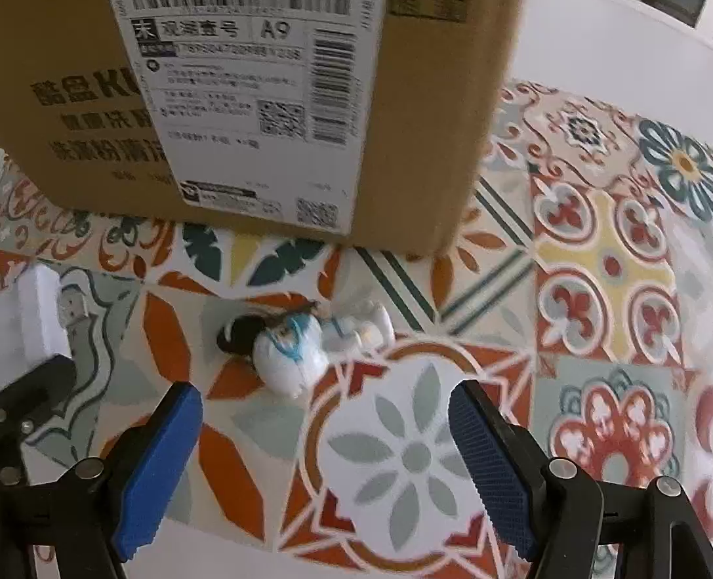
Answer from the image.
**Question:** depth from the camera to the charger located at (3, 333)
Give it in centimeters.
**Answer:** 12.9

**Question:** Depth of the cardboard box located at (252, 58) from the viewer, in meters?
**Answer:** 0.095

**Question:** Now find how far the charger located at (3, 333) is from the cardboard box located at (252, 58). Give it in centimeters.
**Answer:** 15.8

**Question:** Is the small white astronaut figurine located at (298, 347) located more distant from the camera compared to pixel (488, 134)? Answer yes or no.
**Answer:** Yes.

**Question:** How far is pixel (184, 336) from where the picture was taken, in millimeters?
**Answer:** 168

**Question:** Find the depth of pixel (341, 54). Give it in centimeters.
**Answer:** 9.1

